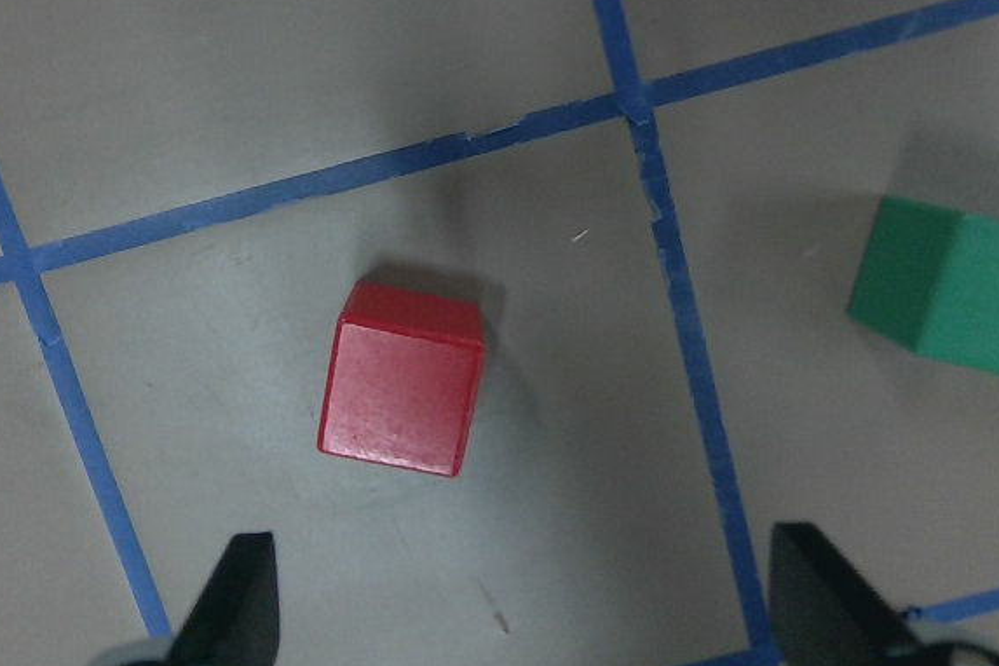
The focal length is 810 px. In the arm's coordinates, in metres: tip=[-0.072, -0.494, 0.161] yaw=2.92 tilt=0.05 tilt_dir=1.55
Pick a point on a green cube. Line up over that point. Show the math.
Green cube: pixel (931, 283)
Going straight down, the gripper lands at: (485, 340)
Offset right in the picture ≈ 0.144 m
Offset up in the picture ≈ 0.029 m
Picture right, in the arm's axes = (cos(yaw), sin(yaw)) = (cos(2.92), sin(2.92)) = (-0.976, 0.220)
Picture up, in the arm's axes = (-sin(yaw), cos(yaw)) = (-0.220, -0.976)
Move = offset right × picture right + offset up × picture up = 0.144 × (-0.976, 0.220) + 0.029 × (-0.220, -0.976) = (-0.147, 0.003) m
Target = tip + move = (-0.072, -0.494) + (-0.147, 0.003) = (-0.219, -0.491) m
Distance to move = √((-0.147)² + 0.003²) = 0.147 m
Lined up to begin with (within 0.02 m)? 0.147 ≥ 0.02, so no
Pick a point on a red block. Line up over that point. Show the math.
Red block: pixel (408, 349)
Going straight down, the gripper lands at: (485, 340)
Offset right in the picture ≈ -0.026 m
Offset up in the picture ≈ 0.013 m
Picture right, in the arm's axes = (cos(yaw), sin(yaw)) = (cos(2.92), sin(2.92)) = (-0.976, 0.220)
Picture up, in the arm's axes = (-sin(yaw), cos(yaw)) = (-0.220, -0.976)
Move = offset right × picture right + offset up × picture up = -0.026 × (-0.976, 0.220) + 0.013 × (-0.220, -0.976) = (0.023, -0.018) m
Target = tip + move = (-0.072, -0.494) + (0.023, -0.018) = (-0.049, -0.512) m
Distance to move = √(0.023² + (-0.018)²) = 0.029 m
Lined up to begin with (within 0.02 m)? 0.029 ≥ 0.02, so no
